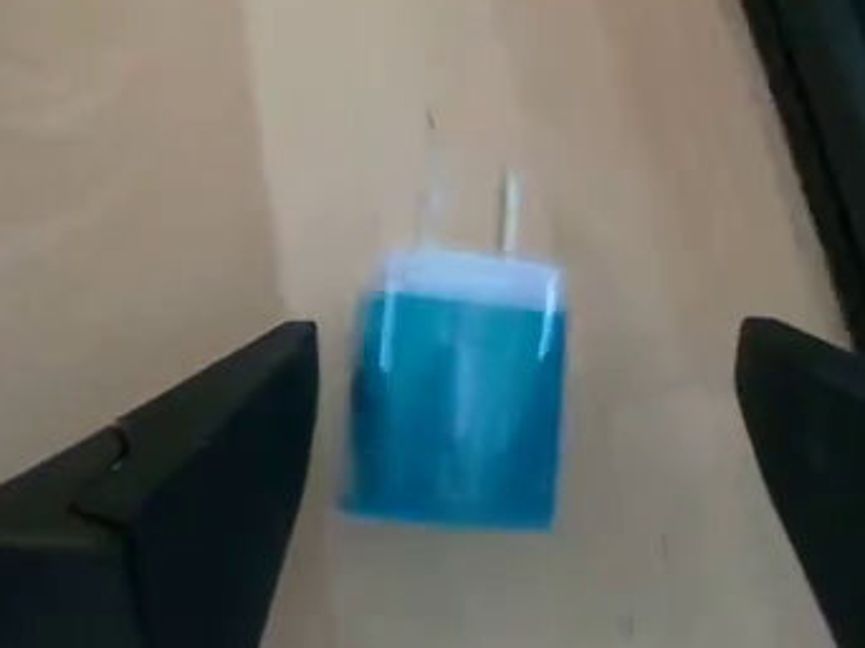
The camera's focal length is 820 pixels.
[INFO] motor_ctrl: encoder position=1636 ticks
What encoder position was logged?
1636 ticks
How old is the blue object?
The photo can't show how old it is.
Should the end effector go left or right so it's aligned with the small blue plug block at [459, 406]?
left
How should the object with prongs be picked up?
Grip its sides, avoiding the prongs.
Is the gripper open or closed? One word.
Open
